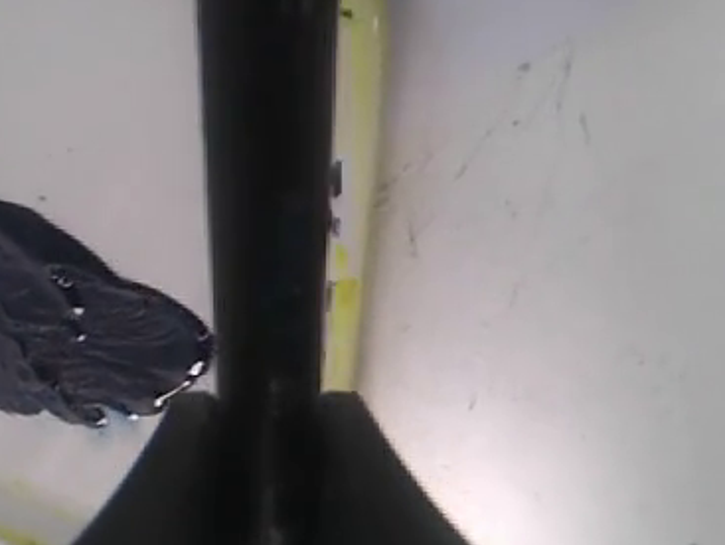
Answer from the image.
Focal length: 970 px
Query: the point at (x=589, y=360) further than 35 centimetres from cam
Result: no
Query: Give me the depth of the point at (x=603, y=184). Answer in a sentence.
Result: The camera's distance to the point at (x=603, y=184) comes out to 14.7 centimetres.
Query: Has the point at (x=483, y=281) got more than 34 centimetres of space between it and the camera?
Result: no
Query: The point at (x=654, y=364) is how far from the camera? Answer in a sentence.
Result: In this image, the depth of the point at (x=654, y=364) is roughly 16.9 centimetres.
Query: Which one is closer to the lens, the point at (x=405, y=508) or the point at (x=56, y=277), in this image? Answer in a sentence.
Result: Of the point at (x=405, y=508) and the point at (x=56, y=277), the one in front from the camera's view is the point at (x=405, y=508).
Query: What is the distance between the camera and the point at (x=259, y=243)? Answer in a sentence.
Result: The camera is separated from the point at (x=259, y=243) by 9.1 centimetres.
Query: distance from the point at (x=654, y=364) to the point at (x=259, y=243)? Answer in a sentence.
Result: The estimated distance from the point at (x=259, y=243) to the point at (x=654, y=364) is 9.8 centimetres.
